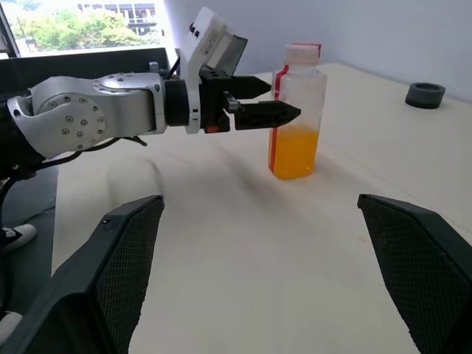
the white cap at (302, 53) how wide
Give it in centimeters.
2.4
